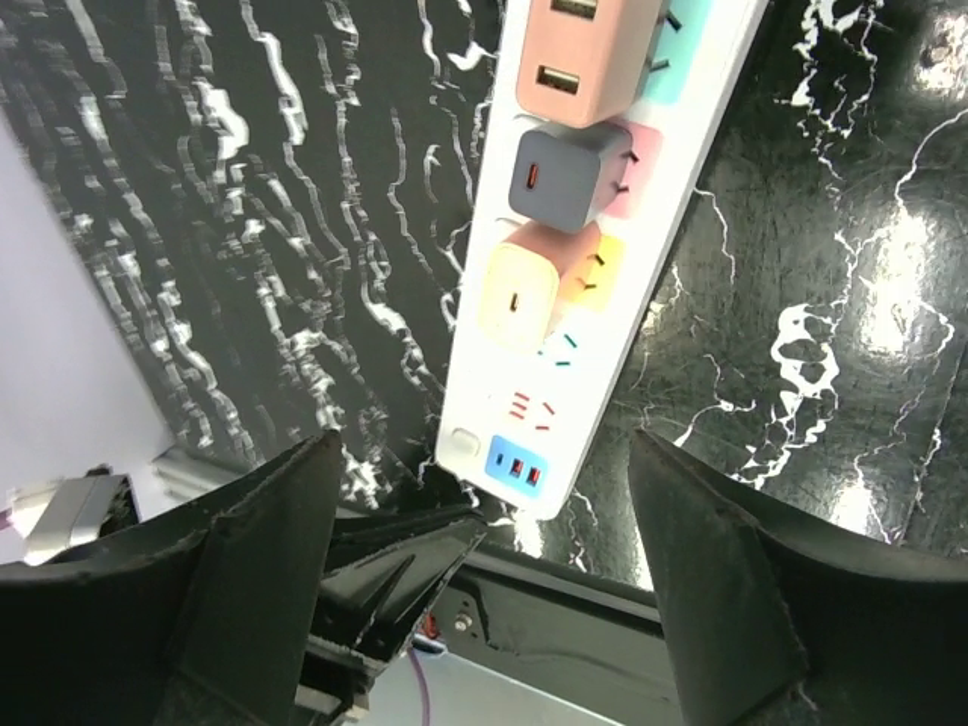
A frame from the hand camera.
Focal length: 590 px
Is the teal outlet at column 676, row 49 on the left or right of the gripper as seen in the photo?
Right
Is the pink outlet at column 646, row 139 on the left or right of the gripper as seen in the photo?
Right
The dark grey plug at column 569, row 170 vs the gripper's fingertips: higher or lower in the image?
Higher
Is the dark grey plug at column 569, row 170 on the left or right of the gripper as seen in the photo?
Right
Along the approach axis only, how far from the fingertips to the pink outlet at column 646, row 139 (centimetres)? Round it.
Approx. 11 cm
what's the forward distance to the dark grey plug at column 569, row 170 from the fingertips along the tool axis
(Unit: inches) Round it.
Approx. 3 in
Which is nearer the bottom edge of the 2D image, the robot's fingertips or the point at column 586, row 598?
The point at column 586, row 598
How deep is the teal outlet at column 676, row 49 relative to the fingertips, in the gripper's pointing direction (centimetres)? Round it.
Approx. 11 cm
